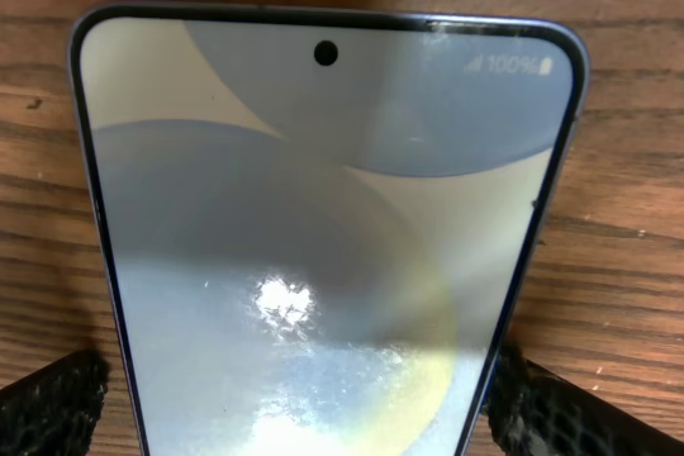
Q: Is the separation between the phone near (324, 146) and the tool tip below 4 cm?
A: no
